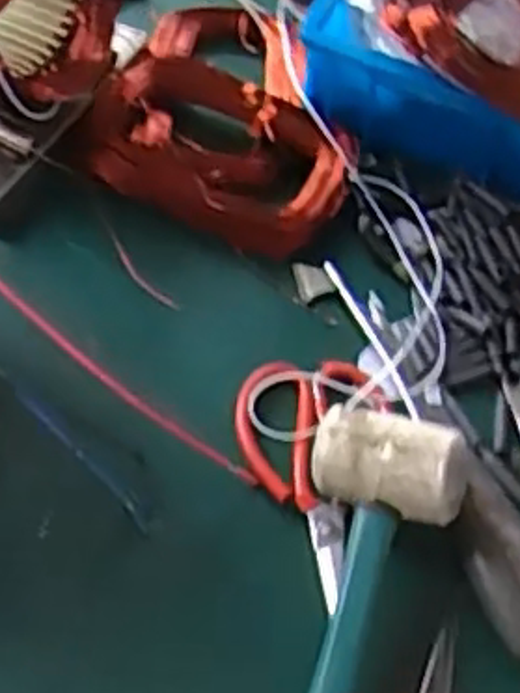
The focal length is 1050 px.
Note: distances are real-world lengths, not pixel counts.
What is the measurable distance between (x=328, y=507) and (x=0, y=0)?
335mm

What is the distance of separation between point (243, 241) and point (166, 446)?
15.7 cm

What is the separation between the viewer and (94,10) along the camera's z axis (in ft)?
2.22

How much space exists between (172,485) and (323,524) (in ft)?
0.27

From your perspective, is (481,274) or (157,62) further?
(157,62)

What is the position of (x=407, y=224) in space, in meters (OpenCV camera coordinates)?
(0.096, -0.080, 0.685)

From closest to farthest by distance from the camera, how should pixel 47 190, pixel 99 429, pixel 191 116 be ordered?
pixel 99 429 → pixel 47 190 → pixel 191 116

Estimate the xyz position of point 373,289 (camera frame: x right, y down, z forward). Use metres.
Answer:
(0.071, -0.036, 0.664)

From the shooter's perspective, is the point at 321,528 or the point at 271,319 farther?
the point at 271,319

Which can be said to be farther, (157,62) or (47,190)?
(157,62)

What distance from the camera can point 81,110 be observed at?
698 mm

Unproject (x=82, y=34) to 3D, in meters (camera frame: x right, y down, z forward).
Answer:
(-0.117, -0.205, 0.670)

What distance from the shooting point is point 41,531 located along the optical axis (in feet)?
1.84

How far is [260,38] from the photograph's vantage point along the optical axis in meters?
0.78

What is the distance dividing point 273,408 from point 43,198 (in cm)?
19.1

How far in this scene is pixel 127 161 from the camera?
0.69 meters

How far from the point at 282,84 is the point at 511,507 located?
33.3 centimetres

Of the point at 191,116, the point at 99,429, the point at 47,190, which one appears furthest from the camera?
the point at 191,116

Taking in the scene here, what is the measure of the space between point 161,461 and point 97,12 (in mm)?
308

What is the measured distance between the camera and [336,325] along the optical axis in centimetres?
64.7

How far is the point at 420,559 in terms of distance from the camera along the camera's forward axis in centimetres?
55.5

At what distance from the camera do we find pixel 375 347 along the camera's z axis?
63.3 cm

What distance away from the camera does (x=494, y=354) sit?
0.62 meters
